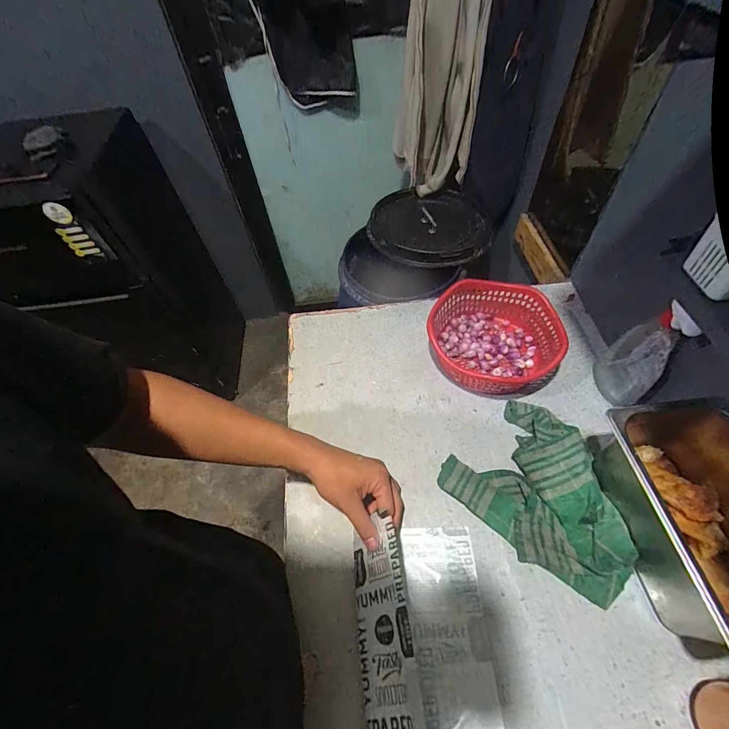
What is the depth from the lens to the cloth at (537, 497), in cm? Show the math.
Opposite edges: (448, 456), (612, 604)
True size across the line of sight ≈ 31.7 cm
Size in pixels = √((612 - 448)² + (604 - 456)²) = 221 px
Focal length ≈ 360 px
Distance from the camera = focal length · true size / size in pixels = 360 · 31.7 / 221 = 51.6 cm
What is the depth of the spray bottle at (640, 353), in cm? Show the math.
Opposite edges: (601, 396), (686, 312)
True size across the line of sight ≈ 18.4 cm
Size in pixels = √((686 - 601)² + (396 - 312)²) = 120 px
Distance from the camera = focal length · true size / size in pixels = 360 · 18.4 / 120 = 55.2 cm
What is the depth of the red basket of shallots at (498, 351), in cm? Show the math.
Opposite edges: (427, 337), (567, 337)
True size across the line of sight ≈ 25.6 cm
Size in pixels = 567 - 427 = 140 px
Distance from the camera = focal length · true size / size in pixels = 360 · 25.6 / 140 = 65.8 cm
